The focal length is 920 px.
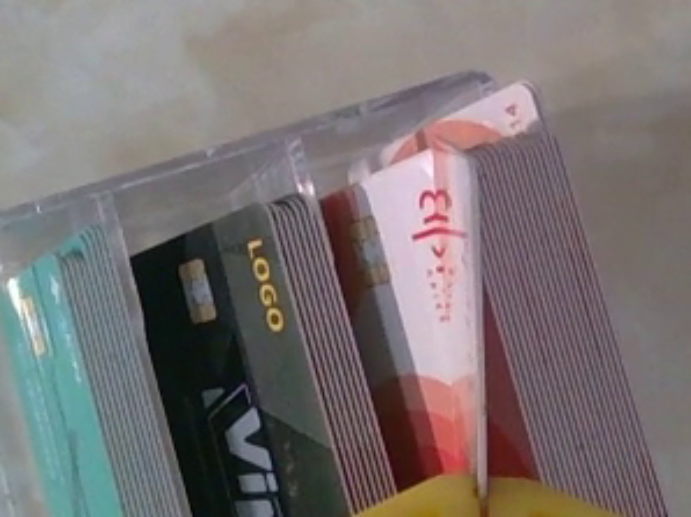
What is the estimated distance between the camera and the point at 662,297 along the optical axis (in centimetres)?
20.7

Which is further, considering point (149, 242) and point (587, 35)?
point (587, 35)

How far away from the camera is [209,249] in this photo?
0.528 ft

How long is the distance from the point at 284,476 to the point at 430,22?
0.109 m

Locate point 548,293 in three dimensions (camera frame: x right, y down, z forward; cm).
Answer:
(2.9, 0.5, 13.0)

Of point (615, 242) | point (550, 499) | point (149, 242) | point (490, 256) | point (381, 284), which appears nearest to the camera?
point (550, 499)

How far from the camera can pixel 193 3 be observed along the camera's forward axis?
0.211 m

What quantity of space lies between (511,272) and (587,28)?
0.338 feet

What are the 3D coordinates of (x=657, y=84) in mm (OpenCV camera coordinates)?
(74, -41, 208)

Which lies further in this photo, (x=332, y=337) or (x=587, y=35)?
(x=587, y=35)

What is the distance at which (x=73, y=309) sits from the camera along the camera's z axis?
156mm

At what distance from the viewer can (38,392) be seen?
186mm

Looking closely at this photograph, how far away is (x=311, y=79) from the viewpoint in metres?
0.210

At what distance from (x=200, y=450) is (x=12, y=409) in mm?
51

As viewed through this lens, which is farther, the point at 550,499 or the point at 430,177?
the point at 430,177

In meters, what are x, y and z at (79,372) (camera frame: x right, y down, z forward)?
(-0.042, 0.018, 0.157)

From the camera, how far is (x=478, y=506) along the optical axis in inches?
3.32

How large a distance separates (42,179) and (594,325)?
133 millimetres

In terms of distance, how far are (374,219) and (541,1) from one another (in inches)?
3.63

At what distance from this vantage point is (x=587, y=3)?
209 mm

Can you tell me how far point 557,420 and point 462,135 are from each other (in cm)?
4.5

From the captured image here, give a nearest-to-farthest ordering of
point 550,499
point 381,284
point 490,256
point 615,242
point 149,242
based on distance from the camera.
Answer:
point 550,499 < point 490,256 < point 381,284 < point 149,242 < point 615,242

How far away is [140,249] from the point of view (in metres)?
0.173
